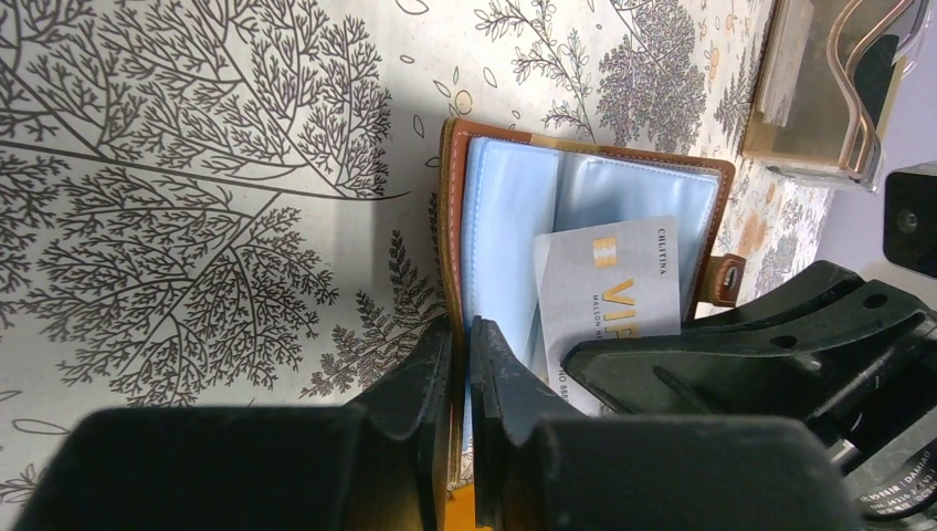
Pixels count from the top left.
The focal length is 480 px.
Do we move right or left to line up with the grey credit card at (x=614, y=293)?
Right
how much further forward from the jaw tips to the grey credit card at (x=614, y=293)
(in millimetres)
31 mm
